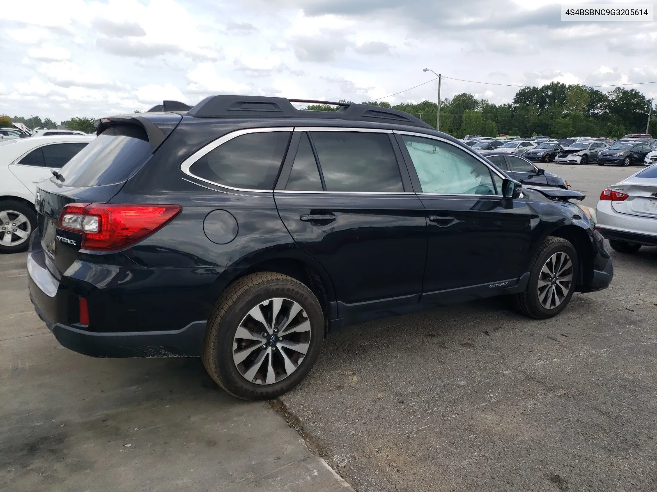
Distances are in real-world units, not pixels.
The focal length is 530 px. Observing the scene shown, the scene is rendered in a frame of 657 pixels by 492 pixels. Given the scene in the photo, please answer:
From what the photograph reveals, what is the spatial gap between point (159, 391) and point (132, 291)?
931mm

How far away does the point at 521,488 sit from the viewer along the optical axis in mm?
2533

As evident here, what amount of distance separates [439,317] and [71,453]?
10.7 feet

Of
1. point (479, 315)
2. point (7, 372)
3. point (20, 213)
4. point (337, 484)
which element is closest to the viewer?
point (337, 484)

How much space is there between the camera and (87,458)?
8.98 ft

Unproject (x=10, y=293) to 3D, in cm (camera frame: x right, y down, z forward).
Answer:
(-333, 50, 553)

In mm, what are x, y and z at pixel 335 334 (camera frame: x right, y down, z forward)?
(58, 761, 4547)

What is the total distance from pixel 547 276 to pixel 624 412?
5.61ft

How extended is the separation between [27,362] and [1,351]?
1.18ft

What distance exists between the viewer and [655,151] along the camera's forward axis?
100 feet

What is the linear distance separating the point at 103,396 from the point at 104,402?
0.28ft

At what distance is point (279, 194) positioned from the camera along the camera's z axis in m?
3.30

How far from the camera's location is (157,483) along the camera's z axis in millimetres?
2551

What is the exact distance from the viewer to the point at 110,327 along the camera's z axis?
2887 mm

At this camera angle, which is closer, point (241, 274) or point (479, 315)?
point (241, 274)

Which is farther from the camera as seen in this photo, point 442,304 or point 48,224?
point 442,304

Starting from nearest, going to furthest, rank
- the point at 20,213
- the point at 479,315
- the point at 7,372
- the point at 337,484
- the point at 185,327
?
the point at 337,484 < the point at 185,327 < the point at 7,372 < the point at 479,315 < the point at 20,213

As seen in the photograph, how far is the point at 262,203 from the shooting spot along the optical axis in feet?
10.5

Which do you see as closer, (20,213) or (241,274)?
(241,274)

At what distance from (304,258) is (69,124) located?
55347mm

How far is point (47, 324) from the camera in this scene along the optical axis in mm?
3072

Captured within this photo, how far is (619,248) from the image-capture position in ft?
26.2

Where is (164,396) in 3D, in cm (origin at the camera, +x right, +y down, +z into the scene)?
(-106, 97, 340)
